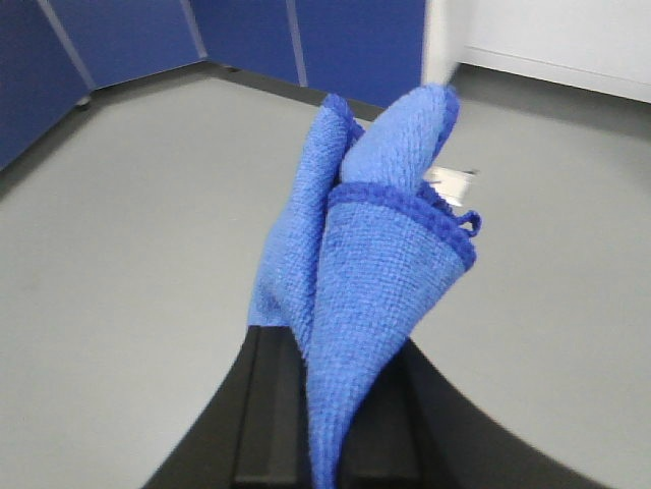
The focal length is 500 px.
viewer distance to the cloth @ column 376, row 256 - 10.8 cm
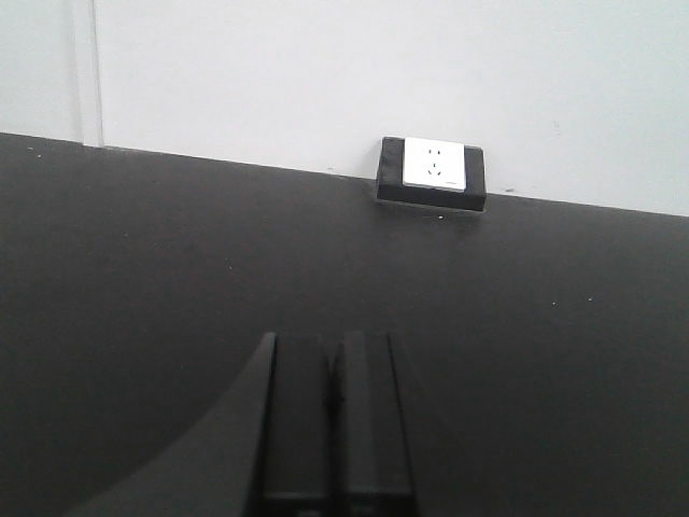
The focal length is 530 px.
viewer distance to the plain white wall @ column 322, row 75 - 75.1 cm
